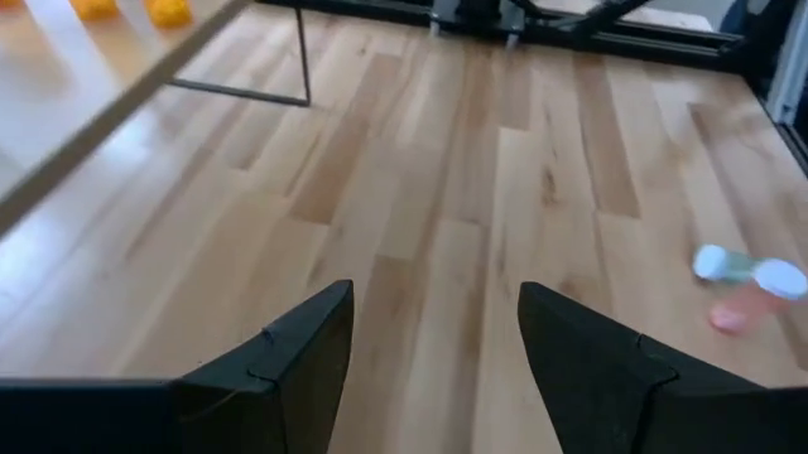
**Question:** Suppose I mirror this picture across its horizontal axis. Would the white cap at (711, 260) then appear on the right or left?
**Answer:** right

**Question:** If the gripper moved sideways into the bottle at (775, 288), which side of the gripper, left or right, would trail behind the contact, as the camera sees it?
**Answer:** left

